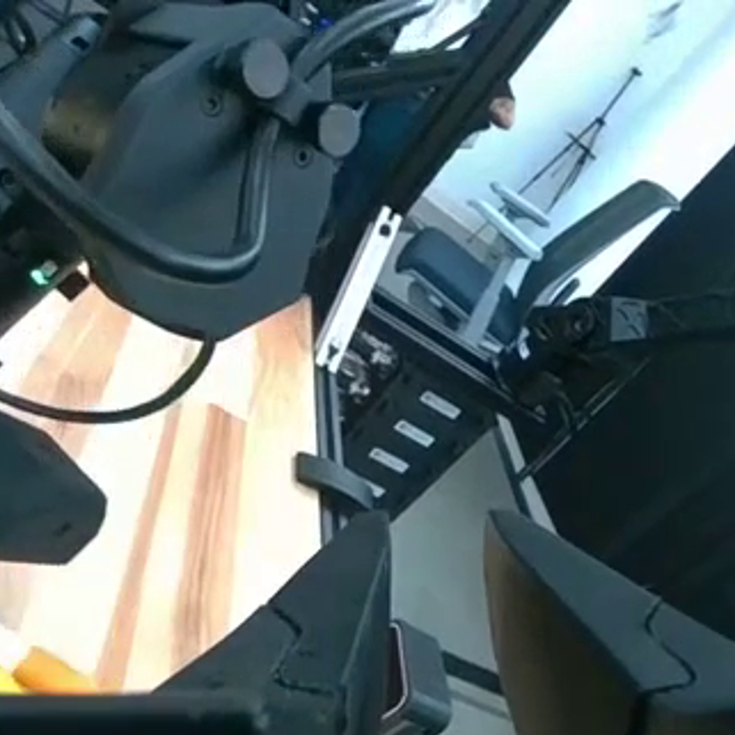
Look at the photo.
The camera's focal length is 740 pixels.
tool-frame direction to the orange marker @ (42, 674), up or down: down
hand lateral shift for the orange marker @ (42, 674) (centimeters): 12.7 left
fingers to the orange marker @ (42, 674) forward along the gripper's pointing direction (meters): 0.114
